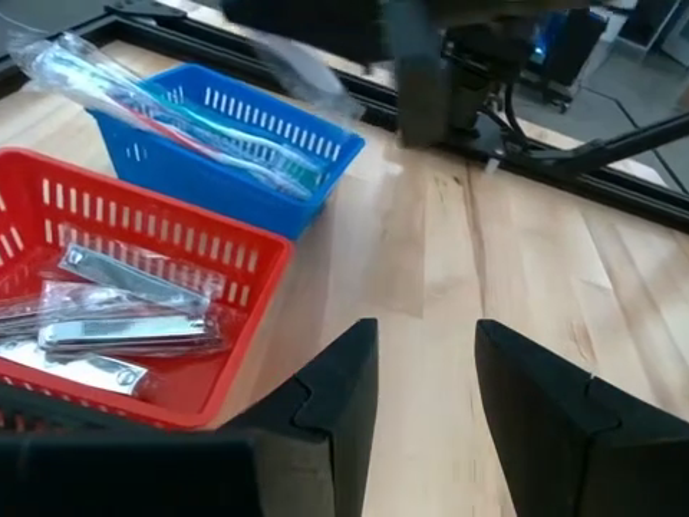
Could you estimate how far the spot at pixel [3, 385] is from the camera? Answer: 164 mm
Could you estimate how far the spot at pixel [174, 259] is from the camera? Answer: 262 mm
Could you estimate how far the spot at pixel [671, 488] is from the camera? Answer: 40 mm
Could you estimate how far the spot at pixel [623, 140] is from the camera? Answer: 482 mm
